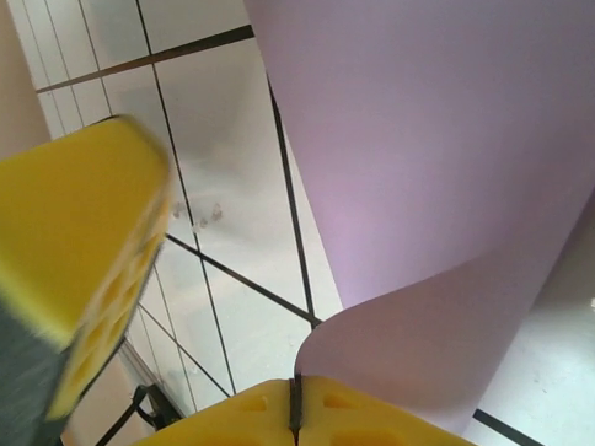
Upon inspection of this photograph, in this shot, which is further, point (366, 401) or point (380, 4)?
point (380, 4)

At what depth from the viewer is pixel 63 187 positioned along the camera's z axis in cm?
8.5

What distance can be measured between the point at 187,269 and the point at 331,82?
187 millimetres

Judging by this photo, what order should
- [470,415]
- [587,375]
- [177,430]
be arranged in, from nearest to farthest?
[177,430], [587,375], [470,415]

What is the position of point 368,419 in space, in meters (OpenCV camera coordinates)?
(0.011, 0.030, 0.073)

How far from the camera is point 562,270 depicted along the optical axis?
9.1cm

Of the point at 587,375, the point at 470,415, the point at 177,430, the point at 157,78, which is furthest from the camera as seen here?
the point at 157,78

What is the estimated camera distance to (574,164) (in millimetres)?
83

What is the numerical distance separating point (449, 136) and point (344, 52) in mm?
36

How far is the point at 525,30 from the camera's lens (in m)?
0.08

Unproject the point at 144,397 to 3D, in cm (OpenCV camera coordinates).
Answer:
(-16.6, 18.9, 51.9)

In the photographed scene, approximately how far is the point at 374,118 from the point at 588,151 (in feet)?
0.16

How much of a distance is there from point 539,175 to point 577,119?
0.47 inches

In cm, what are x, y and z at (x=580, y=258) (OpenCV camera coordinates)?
(5.1, 0.6, 8.7)

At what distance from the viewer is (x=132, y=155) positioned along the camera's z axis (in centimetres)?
9.3

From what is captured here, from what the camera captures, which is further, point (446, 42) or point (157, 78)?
point (157, 78)

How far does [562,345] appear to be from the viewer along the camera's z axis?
3.77 inches

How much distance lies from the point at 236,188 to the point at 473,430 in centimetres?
11.9

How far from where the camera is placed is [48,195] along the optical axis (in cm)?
8.4

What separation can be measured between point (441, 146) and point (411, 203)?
0.057 ft

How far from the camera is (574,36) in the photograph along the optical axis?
76 mm

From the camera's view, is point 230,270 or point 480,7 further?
point 230,270

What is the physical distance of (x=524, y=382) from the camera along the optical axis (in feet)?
0.35
